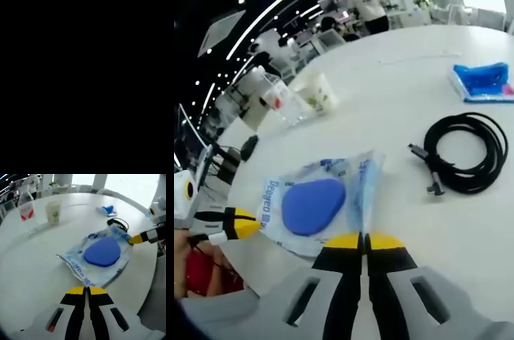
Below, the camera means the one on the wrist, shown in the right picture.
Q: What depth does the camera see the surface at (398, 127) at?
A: 19.4 cm
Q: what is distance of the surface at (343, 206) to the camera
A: 14.6 cm
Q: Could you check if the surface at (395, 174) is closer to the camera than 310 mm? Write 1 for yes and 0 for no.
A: 1
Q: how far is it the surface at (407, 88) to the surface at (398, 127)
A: 10.1 cm
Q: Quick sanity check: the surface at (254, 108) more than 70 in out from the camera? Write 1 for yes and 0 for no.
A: 1
